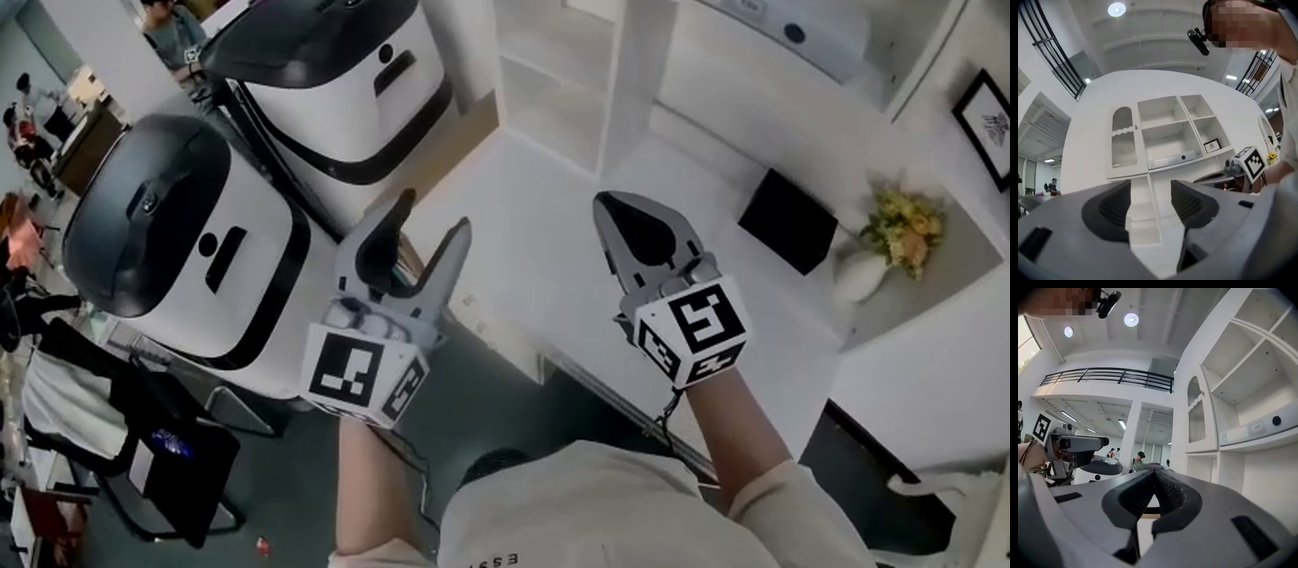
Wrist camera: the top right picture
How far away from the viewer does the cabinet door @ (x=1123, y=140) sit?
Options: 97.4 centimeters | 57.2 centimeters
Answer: 57.2 centimeters
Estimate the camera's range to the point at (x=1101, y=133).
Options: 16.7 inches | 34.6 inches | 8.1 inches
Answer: 34.6 inches
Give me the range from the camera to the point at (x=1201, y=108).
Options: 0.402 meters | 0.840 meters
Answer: 0.840 meters
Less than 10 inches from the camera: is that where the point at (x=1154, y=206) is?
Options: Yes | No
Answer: No
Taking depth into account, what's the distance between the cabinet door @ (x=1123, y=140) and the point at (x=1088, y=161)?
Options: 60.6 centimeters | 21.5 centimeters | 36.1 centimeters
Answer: 60.6 centimeters
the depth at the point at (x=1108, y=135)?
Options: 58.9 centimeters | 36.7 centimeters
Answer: 58.9 centimeters
